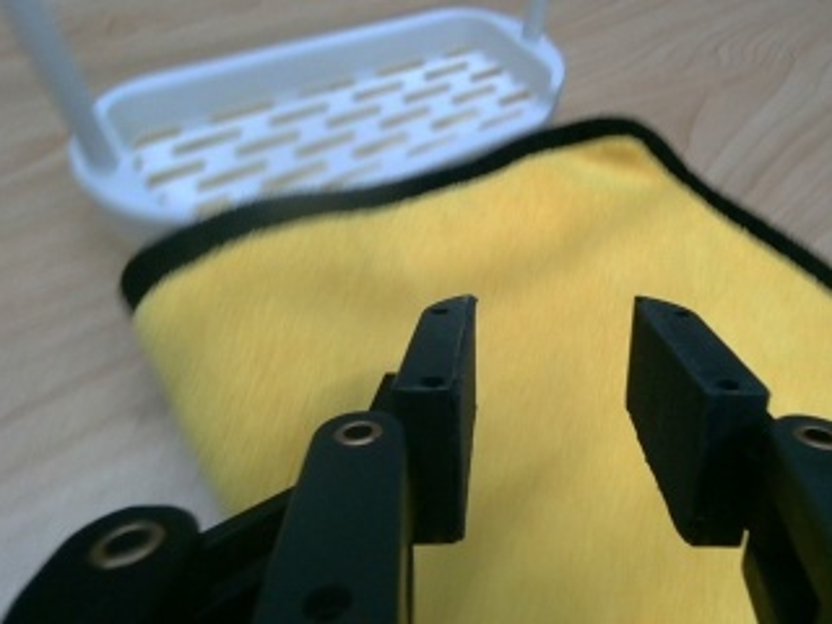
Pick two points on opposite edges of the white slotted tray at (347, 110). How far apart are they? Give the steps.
True span ≈ 14.5 cm
Opposite edges: (68, 122), (547, 122)
Span in pixels = 547 − 68 = 479 px
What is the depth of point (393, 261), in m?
0.163
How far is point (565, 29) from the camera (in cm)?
28.3
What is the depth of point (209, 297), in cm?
13.6
